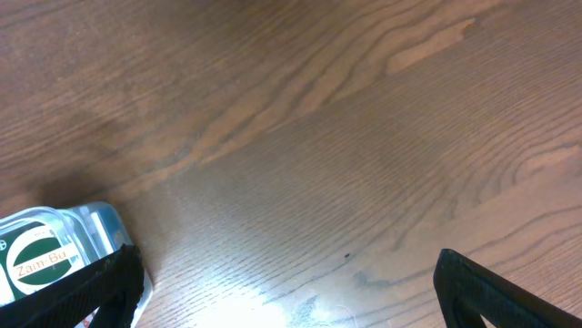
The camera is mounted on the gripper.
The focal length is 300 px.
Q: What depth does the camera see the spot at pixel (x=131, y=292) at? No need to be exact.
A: about 89 mm
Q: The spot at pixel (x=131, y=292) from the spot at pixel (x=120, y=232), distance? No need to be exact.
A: about 232 mm
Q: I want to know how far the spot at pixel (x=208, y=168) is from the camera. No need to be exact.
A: about 302 mm
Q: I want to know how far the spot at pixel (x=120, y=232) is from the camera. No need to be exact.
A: about 287 mm
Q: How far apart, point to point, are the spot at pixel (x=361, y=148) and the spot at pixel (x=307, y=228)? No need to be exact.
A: about 103 mm
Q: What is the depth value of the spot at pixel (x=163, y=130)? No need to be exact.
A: about 296 mm
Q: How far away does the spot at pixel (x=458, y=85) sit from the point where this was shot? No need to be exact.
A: about 331 mm
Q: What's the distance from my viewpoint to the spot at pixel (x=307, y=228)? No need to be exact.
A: about 317 mm
